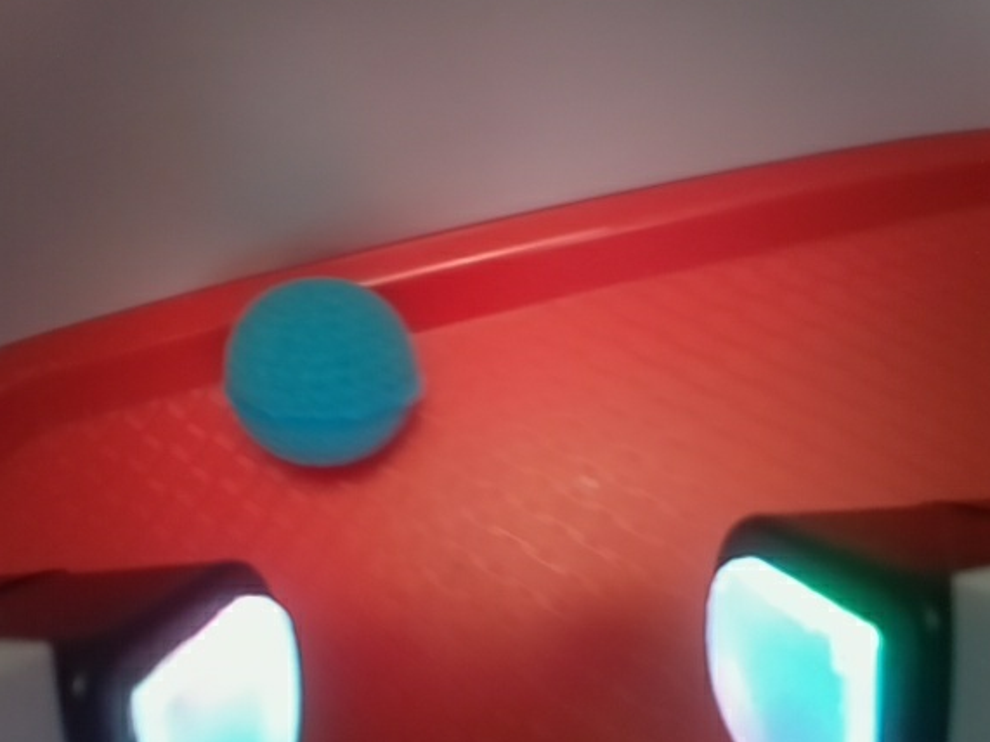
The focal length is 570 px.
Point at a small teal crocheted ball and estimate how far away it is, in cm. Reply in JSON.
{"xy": [323, 382], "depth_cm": 12.6}
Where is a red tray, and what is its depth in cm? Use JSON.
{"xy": [644, 382], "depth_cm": 15.4}
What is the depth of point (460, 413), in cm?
15.0
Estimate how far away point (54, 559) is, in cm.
13.8
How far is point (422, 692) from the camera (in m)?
0.129
